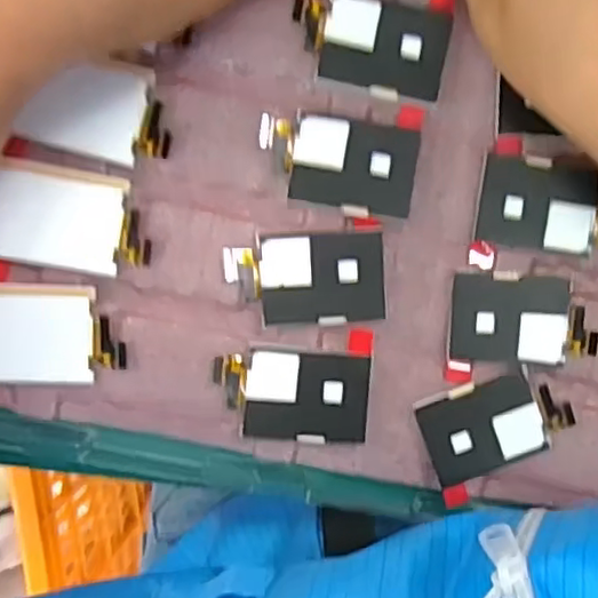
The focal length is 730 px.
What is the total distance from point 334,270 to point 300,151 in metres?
0.046

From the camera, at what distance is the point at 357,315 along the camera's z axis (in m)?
0.279

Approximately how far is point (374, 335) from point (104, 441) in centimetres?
11.1

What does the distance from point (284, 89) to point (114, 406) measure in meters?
0.134

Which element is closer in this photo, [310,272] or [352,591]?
[352,591]

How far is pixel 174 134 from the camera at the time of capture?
0.276 m

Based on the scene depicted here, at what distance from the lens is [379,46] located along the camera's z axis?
0.885 ft

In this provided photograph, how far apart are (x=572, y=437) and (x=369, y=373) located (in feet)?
0.286

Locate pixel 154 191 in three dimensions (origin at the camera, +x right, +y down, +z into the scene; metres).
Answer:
(-0.051, -0.040, 0.279)

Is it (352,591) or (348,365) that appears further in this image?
(348,365)

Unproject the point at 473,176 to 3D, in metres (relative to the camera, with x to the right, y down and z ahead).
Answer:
(0.069, -0.048, 0.277)

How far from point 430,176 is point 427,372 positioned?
3.02 inches

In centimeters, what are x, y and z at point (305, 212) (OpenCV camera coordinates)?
(0.4, -3.3, 28.2)

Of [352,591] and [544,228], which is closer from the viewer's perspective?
[352,591]

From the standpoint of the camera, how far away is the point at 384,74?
271 millimetres

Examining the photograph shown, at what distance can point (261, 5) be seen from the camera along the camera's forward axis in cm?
27.7

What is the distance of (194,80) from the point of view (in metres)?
0.277

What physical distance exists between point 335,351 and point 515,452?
8.1 centimetres

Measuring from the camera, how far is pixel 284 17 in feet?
0.910

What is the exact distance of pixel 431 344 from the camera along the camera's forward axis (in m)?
0.283

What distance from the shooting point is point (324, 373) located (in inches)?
11.01
